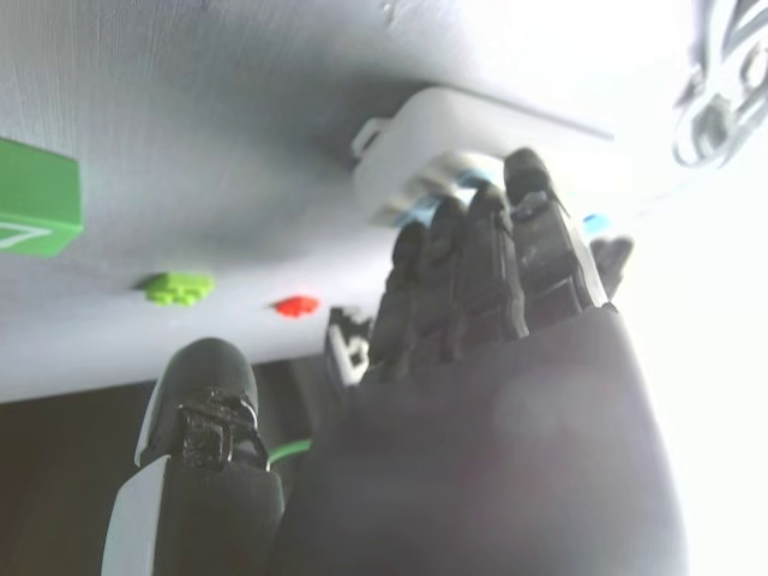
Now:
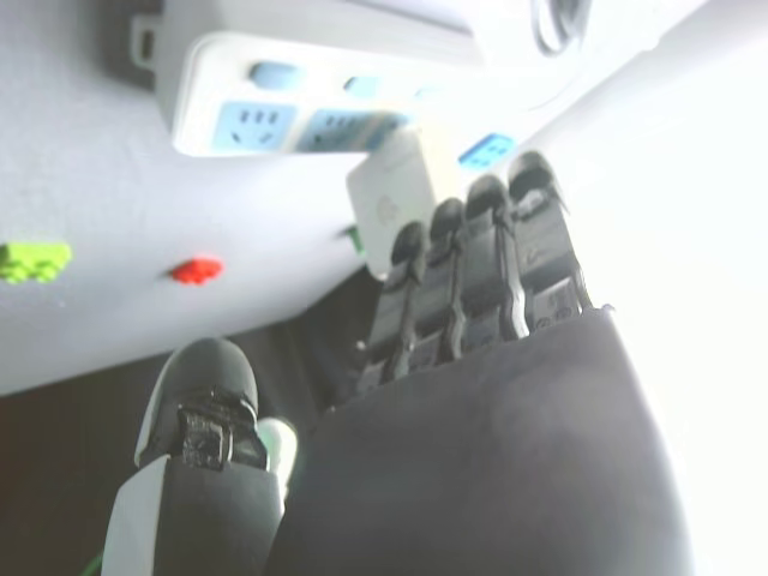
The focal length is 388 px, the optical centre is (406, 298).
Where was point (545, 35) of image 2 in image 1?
[682, 152]
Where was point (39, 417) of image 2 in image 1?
[107, 415]
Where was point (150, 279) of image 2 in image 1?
[257, 309]
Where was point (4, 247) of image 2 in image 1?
[164, 276]
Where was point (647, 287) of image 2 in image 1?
[716, 374]
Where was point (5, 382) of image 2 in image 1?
[89, 380]
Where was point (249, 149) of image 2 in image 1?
hidden
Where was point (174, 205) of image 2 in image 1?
[310, 254]
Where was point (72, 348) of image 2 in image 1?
[159, 358]
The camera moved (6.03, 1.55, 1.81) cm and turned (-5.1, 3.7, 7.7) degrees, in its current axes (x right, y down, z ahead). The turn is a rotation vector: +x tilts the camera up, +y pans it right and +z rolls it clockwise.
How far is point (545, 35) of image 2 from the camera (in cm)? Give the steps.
Match in image 1: (682, 152)
Lens distortion: small
Without the rotation = (682, 152) rotated by (5.1, -3.7, -7.7) degrees = (632, 84)
Shift in x = 632 - 545 = 87 px
Pixels from centre = 632 - 406 = 226 px
Depth = (focal length × move right - pixels from centre × move ahead) / shift = (388 × 6.03 - 226 × 1.81) / 87 = (2339.64 - 409.06) / 87 = 1930.58 / 87 = 22.2 cm
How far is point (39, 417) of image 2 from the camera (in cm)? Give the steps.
Match in image 1: (107, 415)
Lens distortion: too large to triangulate
Depth by eye ≈ 50.0 cm
